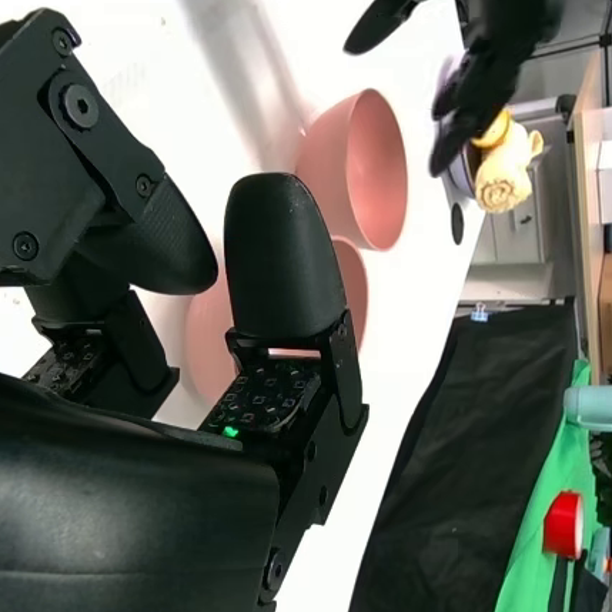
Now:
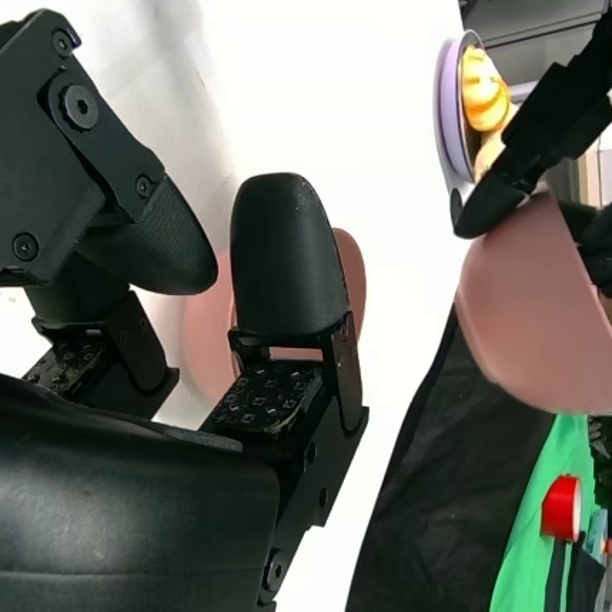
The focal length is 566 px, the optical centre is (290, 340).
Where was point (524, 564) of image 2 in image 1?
[526, 581]
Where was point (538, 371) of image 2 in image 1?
moved
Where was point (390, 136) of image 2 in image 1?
hidden
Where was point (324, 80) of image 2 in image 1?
[328, 93]
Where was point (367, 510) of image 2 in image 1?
[368, 523]
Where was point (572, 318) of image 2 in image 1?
moved
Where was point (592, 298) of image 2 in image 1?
moved
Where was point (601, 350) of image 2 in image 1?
moved
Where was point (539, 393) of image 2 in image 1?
moved
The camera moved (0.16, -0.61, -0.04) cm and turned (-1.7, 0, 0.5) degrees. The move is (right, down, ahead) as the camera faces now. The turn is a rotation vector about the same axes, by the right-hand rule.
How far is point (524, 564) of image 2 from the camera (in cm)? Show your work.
Same point in image 1: (526, 581)
Lens distortion: small
Corrected for the turn = (526, 581) rotated by (1.7, 0, -0.5) degrees = (525, 559)
Parallax in y = 559 - 564 = -5 px, too small to triangulate
Depth ≈ 76.4 cm
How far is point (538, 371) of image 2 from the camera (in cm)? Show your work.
Same point in image 1: it moved, so can't triangulate
Depth ≈ 27.7 cm
